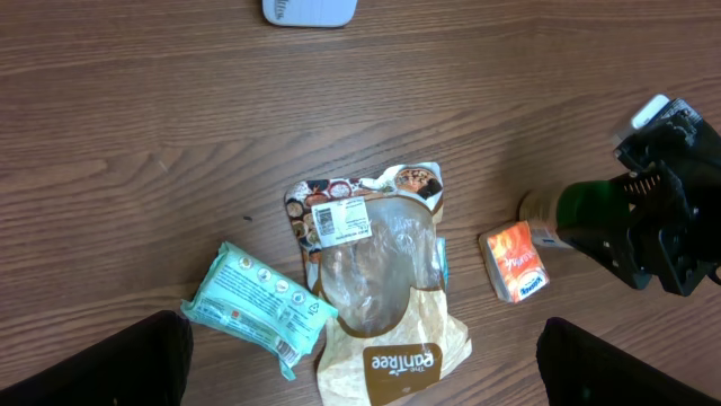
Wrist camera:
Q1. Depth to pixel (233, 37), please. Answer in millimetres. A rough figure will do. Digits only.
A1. 359

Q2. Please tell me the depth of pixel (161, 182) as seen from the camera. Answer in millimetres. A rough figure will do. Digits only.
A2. 335

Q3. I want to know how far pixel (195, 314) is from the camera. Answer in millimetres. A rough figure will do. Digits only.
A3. 304

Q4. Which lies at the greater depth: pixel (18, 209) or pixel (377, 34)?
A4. pixel (377, 34)

